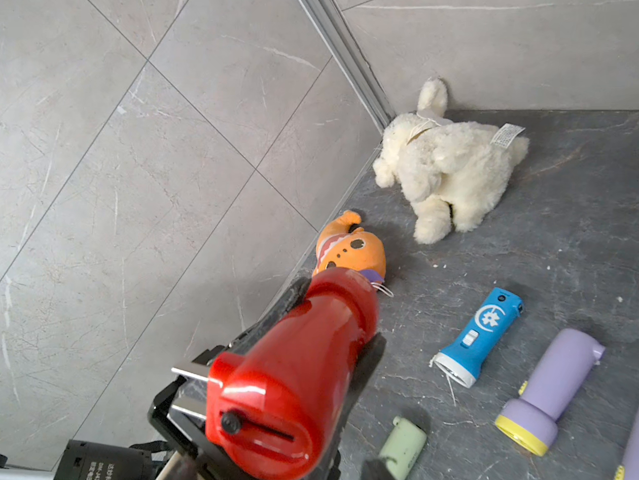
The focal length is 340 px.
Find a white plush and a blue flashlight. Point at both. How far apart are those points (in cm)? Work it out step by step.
White plush: at (454, 170), depth ~ 45.9 cm
Blue flashlight: at (460, 359), depth ~ 39.2 cm
Difference in the image plane ~ 22.3 cm
Depth difference = 45.9 - 39.2 = 6.7 cm
Distance = sqrt(difference in the image plane**2 + depth difference**2) = sqrt(22.3**2 + 6.7**2) = 23.3 cm
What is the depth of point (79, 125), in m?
0.534
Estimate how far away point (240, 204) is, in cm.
70.6
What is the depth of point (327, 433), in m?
0.096
